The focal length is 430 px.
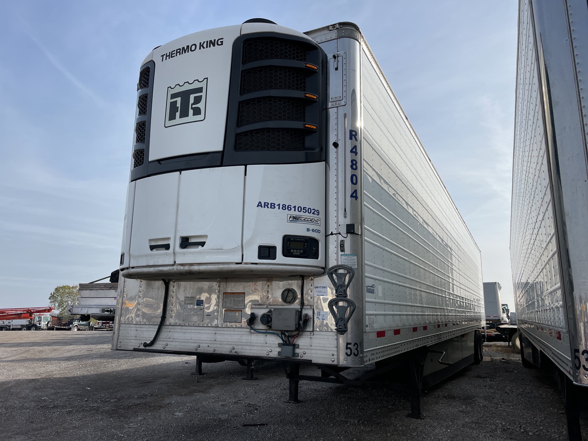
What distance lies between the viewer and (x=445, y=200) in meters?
9.47

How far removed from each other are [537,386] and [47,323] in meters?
39.3

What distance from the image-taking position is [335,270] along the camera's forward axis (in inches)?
146

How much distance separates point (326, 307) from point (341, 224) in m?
0.75

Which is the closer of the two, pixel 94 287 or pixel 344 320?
pixel 344 320

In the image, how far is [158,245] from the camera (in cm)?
391

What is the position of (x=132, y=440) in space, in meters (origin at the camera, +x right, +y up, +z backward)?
(-1.75, -2.38, -4.62)

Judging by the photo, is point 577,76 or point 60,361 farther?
point 60,361

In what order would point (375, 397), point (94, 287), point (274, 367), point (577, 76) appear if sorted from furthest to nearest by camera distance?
point (94, 287), point (274, 367), point (375, 397), point (577, 76)

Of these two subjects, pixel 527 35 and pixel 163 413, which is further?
pixel 163 413

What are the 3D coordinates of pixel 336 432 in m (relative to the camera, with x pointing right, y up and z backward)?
(0.49, -2.44, -4.93)

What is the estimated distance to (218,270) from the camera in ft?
11.9

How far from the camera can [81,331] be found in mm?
28125

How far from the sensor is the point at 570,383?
3.56 meters

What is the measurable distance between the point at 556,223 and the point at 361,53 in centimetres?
252

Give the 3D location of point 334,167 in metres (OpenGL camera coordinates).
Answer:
(0.38, 0.50, -4.01)

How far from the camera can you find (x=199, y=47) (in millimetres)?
4156

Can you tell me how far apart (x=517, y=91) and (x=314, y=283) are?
4.35 m

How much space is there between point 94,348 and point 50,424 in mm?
10712

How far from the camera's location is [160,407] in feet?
20.2

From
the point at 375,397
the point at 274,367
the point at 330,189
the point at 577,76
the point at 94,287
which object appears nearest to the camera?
the point at 577,76

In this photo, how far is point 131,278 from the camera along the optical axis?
453 cm

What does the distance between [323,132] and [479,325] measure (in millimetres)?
12359
